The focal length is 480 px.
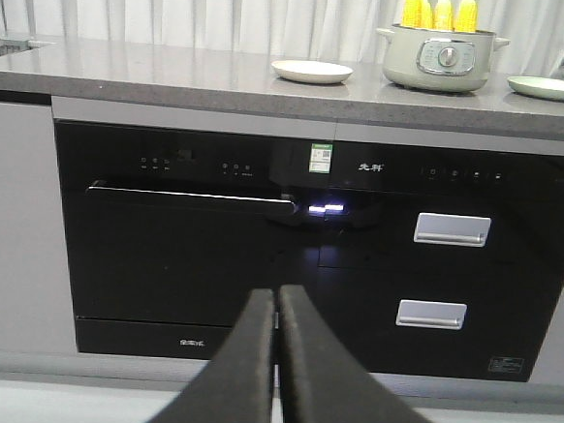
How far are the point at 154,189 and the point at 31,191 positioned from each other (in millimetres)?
272

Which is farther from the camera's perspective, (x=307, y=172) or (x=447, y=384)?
(x=447, y=384)

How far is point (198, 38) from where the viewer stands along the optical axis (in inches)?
60.79

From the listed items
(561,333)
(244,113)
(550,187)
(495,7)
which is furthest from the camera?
(495,7)

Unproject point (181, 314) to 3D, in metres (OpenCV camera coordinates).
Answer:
(-0.252, 0.259, 1.207)

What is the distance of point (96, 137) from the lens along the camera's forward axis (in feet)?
3.317

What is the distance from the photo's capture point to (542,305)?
3.966 ft

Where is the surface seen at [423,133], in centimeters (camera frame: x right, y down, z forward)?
(29.9, -16.5, 101.0)

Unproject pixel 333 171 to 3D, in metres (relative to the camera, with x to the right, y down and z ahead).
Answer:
(0.114, -0.087, 1.049)

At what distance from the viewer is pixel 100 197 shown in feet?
3.465

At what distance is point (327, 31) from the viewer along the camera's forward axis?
1.508m

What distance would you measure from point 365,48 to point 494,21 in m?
0.400

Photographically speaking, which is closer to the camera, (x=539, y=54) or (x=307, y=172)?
(x=307, y=172)

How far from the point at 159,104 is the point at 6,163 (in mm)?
365

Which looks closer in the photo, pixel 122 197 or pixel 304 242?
pixel 122 197

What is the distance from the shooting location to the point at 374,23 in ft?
4.910

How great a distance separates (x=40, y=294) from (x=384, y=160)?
0.884 m

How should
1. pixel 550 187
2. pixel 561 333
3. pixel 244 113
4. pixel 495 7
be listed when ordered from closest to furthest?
pixel 244 113, pixel 550 187, pixel 561 333, pixel 495 7

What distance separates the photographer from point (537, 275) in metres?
1.164

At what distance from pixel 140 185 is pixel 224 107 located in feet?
0.859

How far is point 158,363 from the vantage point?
4.204ft

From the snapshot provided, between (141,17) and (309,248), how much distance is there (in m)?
0.950

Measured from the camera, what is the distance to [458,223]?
3.579ft
